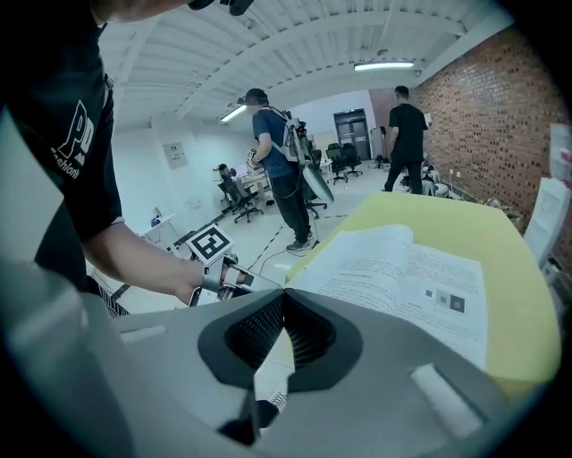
<question>Can you tell how far pixel column 223, row 218 is from the camera (feet)?</question>
<answer>It's about 11.2 feet away.</answer>
<question>Point to a book, then give the depth in feet. If it isn't there, say skip.</question>
<answer>column 403, row 274, 0.5 feet</answer>
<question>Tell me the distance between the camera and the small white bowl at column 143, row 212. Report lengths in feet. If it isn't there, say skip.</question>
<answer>skip</answer>
<question>How far into the scene is pixel column 350, row 182, counting from the camera (feet)?</question>
<answer>Approximately 11.2 feet.</answer>
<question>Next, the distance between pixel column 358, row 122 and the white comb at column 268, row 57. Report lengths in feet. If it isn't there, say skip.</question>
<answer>skip</answer>
